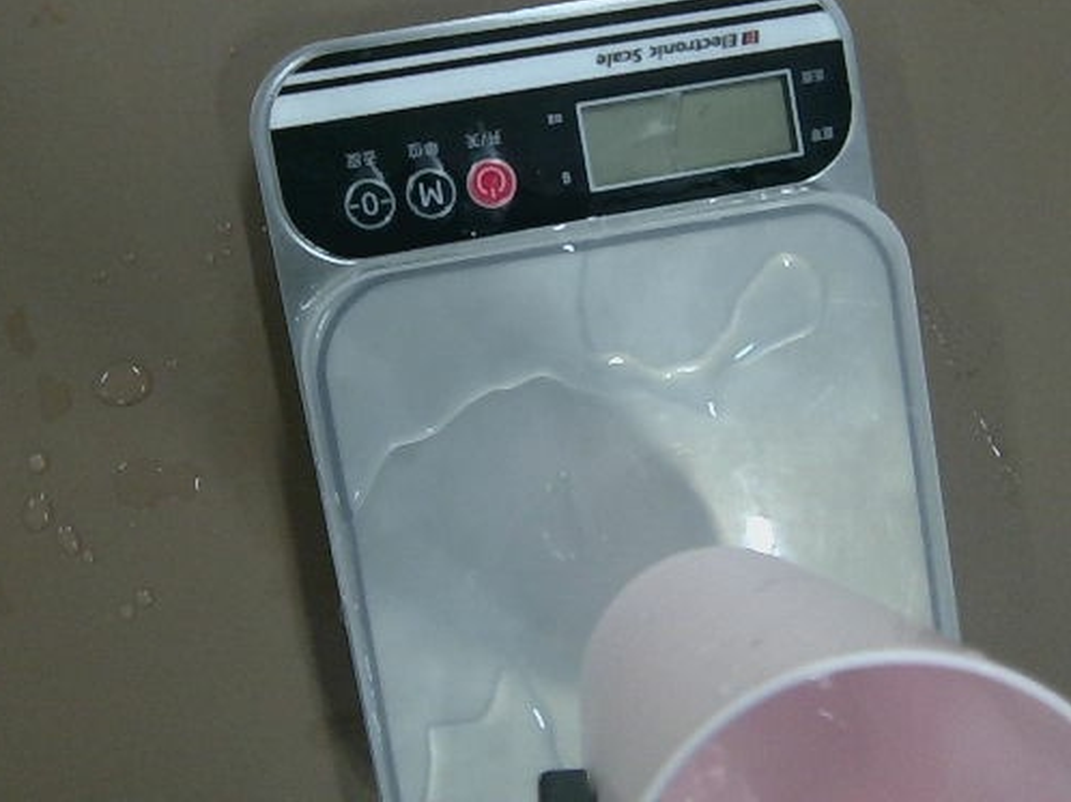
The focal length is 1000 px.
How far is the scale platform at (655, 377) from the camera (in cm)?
23.3
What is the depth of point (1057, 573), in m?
0.287
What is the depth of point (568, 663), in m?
0.229
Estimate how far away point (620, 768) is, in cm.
15.4
